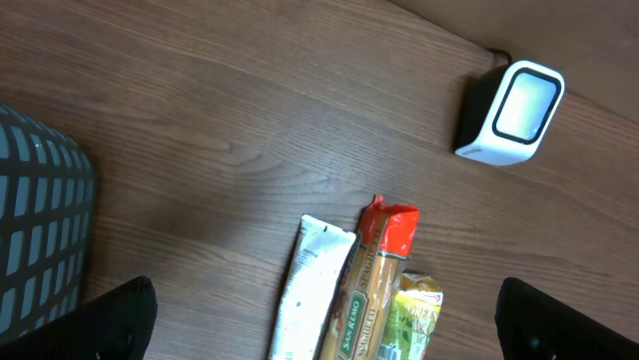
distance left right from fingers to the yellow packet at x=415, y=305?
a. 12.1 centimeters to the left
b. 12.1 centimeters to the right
b. 12.1 centimeters to the right
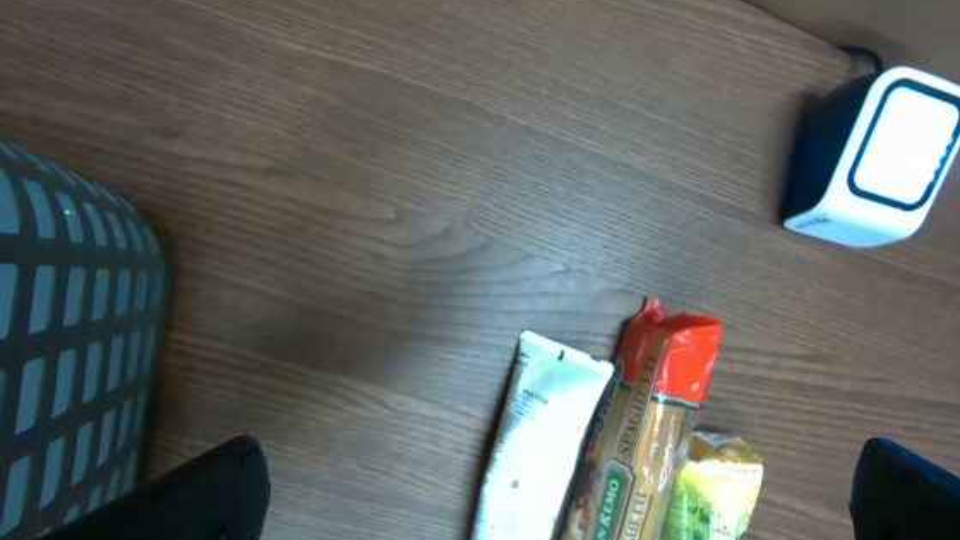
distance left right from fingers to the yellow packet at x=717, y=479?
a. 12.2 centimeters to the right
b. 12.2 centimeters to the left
a. 12.2 centimeters to the right
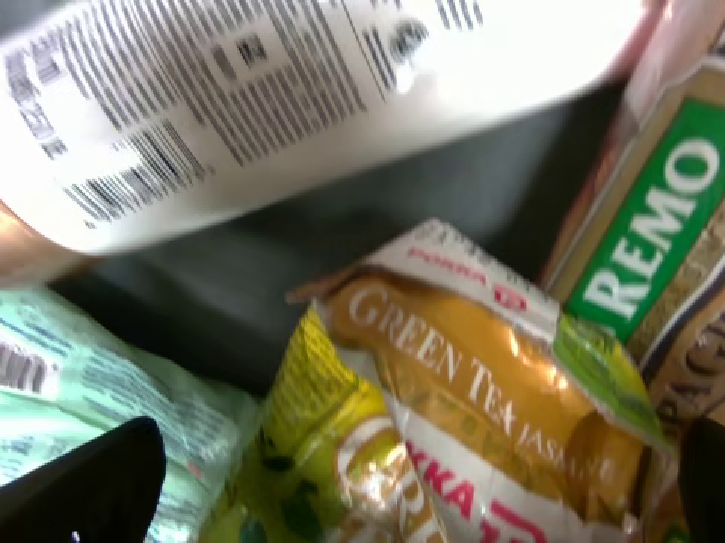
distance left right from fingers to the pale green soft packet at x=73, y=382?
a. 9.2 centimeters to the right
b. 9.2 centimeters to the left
b. 9.2 centimeters to the left
